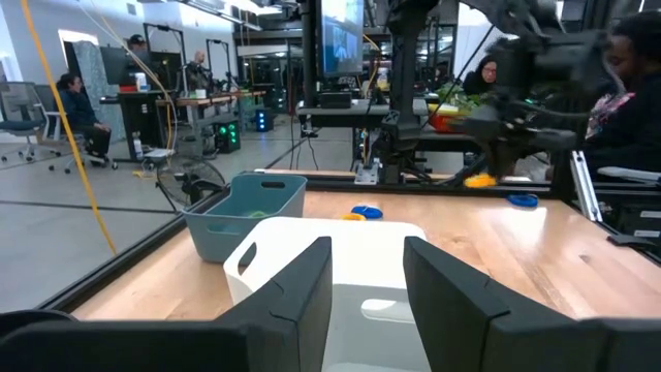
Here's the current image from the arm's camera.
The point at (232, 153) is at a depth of 177in.
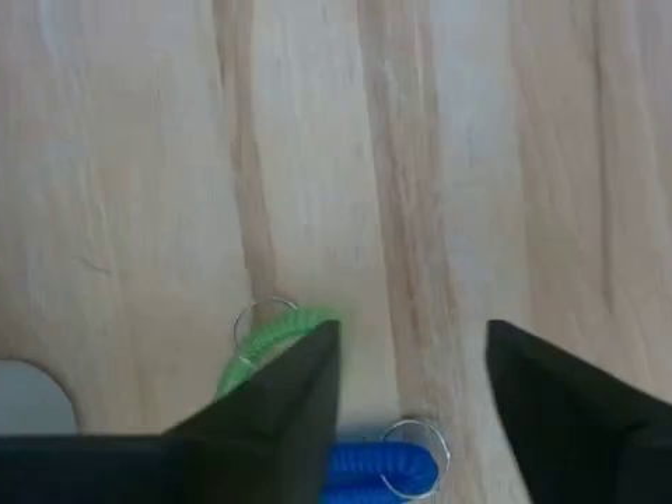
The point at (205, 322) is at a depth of 6in.
